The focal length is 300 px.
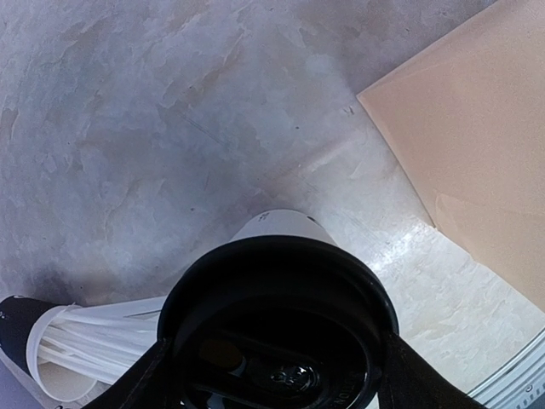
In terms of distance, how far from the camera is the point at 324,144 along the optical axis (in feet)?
0.623

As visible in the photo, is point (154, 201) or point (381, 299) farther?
point (154, 201)

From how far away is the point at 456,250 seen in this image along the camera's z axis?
0.197 meters

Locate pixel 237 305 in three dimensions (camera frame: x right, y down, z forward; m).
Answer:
(-0.010, 0.027, 0.077)

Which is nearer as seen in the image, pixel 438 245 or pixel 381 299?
pixel 381 299

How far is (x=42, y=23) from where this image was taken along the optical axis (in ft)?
0.594

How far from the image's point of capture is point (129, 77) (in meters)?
0.188

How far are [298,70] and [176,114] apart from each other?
8.7cm

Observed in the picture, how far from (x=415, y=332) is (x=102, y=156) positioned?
284 millimetres

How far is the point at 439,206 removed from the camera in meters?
0.173

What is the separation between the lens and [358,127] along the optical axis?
0.610 feet

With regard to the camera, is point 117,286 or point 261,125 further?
point 117,286

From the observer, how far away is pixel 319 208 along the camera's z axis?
0.199 m

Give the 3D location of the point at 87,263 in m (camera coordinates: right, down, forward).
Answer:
(-0.160, 0.050, 0.222)

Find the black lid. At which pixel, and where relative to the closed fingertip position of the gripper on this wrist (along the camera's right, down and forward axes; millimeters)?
(277, 298), offset (0, -26, -18)

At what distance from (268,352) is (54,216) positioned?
0.236 metres

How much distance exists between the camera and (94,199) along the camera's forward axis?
0.210 m

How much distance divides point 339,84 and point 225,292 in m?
0.153
